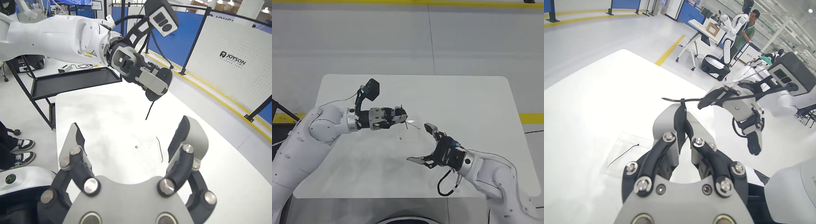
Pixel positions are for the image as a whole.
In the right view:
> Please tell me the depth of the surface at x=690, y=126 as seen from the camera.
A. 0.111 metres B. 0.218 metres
A
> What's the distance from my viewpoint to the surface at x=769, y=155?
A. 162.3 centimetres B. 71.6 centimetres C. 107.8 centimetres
A
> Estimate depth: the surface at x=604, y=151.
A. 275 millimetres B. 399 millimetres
A
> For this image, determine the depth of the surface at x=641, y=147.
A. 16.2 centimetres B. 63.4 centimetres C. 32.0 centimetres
C
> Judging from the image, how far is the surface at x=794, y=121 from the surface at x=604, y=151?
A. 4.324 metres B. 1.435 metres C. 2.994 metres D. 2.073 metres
A
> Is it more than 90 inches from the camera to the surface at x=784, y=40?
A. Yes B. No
A
